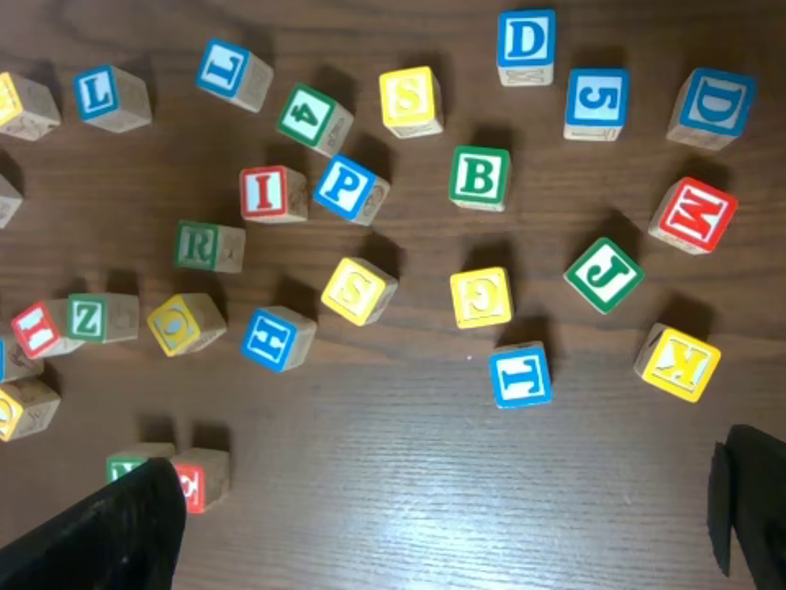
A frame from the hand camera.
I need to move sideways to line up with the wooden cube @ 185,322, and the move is 0.156 metres to the left.
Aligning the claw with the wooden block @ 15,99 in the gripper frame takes 0.282 metres to the left and 0.043 metres up.
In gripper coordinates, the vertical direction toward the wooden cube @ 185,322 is down.
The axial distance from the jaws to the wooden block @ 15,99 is 0.299 metres.
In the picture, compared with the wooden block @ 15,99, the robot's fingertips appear lower.
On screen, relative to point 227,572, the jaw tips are higher.
